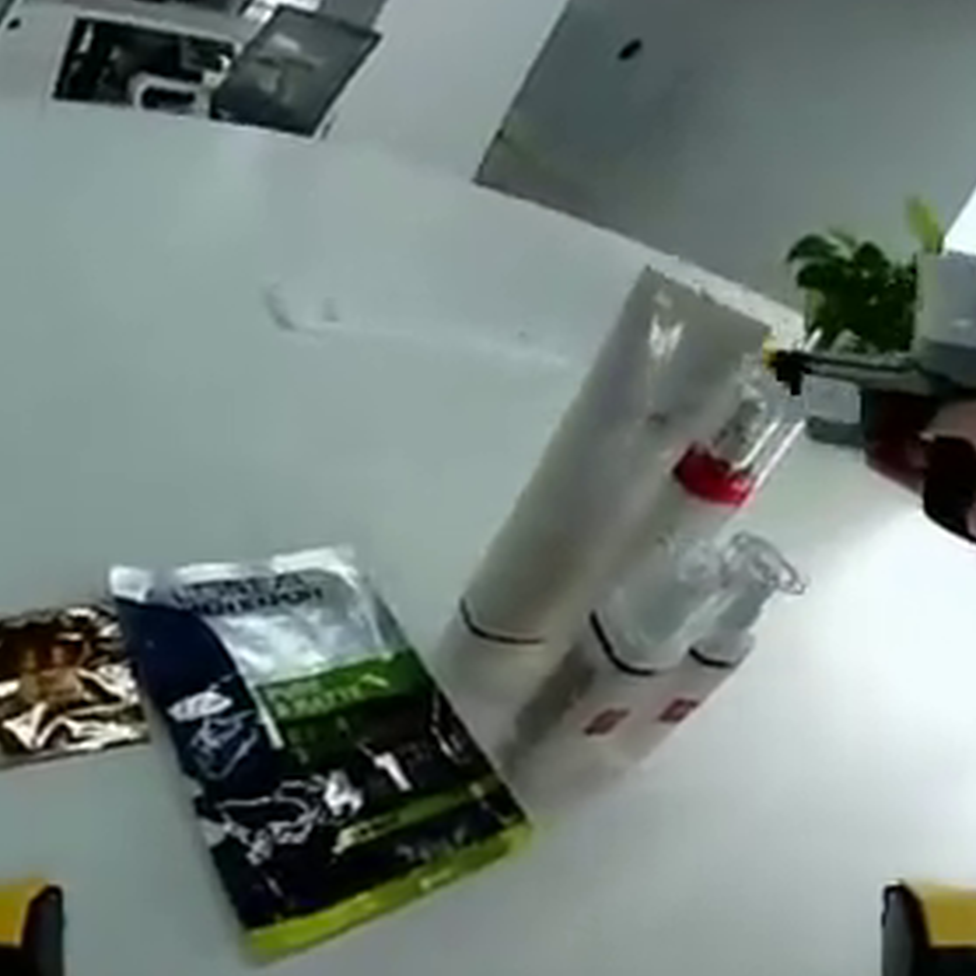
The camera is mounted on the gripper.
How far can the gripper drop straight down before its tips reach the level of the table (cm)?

11.7

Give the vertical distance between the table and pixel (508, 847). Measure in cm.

0.0

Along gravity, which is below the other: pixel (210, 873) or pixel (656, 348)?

pixel (210, 873)

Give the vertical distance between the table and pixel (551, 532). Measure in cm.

8.8

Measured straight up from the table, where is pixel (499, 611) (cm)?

4.6

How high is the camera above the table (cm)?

22.6

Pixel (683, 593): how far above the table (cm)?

11.2

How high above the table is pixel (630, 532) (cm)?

9.7

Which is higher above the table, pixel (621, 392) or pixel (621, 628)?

pixel (621, 392)

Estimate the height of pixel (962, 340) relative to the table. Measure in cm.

22.6

